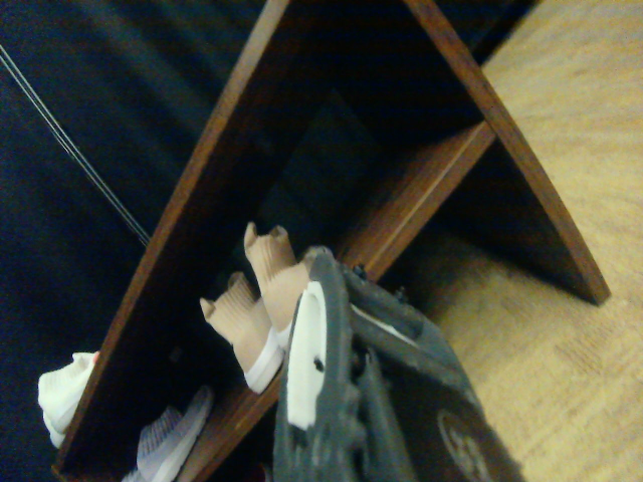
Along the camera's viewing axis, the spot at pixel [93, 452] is 34.4 centimeters out.
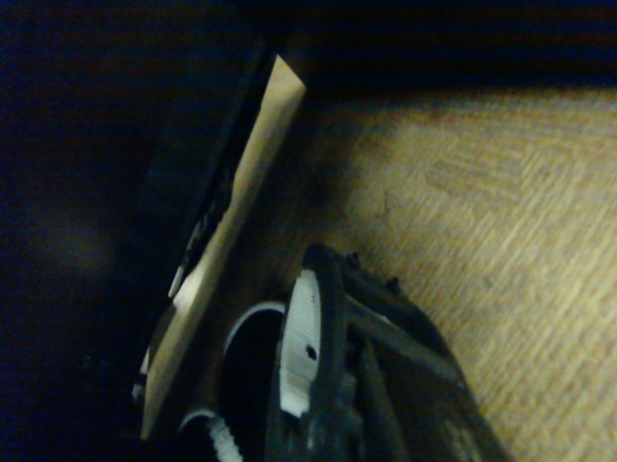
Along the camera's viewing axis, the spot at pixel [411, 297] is 8.7 centimeters out.
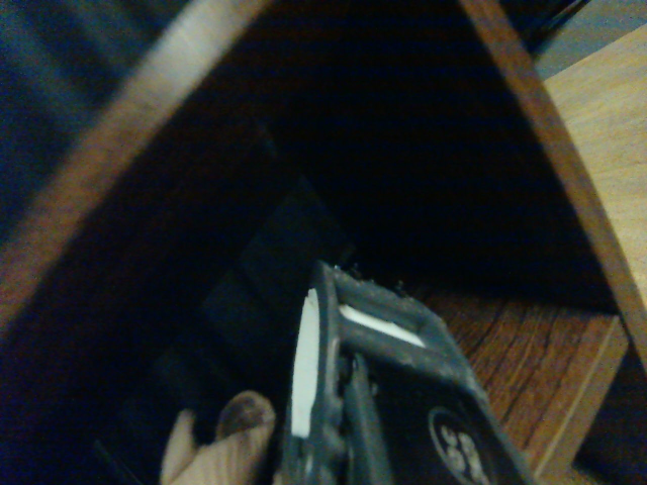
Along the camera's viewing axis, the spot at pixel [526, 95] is 8.9 centimeters out.
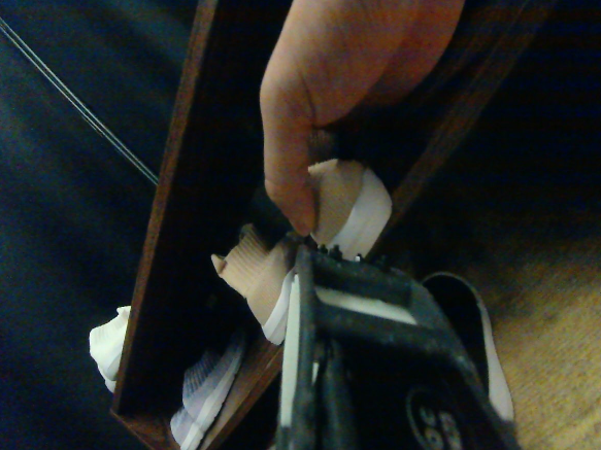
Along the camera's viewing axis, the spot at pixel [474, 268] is 22.9 centimeters out.
